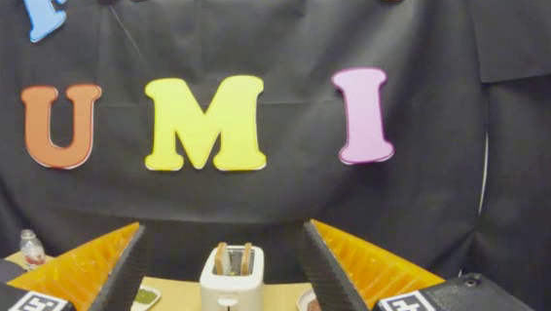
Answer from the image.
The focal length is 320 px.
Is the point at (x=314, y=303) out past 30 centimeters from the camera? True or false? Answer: True.
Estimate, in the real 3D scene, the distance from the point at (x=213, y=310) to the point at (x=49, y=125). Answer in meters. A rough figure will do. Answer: 0.83 meters or so.
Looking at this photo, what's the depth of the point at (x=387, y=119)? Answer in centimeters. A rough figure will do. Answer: About 93 centimeters from the camera.
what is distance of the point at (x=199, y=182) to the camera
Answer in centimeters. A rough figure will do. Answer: It's roughly 91 centimeters from the lens.
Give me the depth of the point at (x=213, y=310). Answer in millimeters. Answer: That's 568 millimeters.
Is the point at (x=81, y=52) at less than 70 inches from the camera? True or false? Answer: True.
